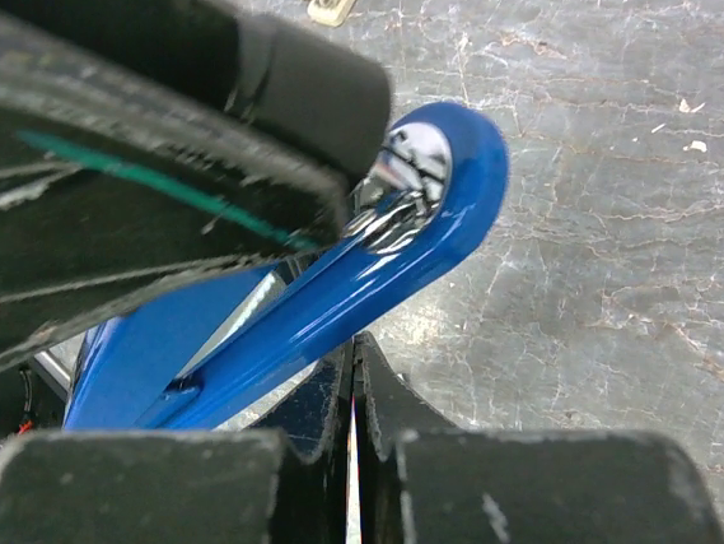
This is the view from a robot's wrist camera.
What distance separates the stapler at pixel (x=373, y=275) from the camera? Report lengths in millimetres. Estimated at 99 millimetres.
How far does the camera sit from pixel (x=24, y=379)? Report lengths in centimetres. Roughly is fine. The depth is 41 centimetres.
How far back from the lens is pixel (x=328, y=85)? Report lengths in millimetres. It's roughly 71 millimetres from the lens.
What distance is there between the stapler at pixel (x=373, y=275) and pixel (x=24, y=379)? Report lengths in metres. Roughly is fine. The distance is about 0.44 metres.
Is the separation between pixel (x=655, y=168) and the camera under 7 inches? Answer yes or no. no
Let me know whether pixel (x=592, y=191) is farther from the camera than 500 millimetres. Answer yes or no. no
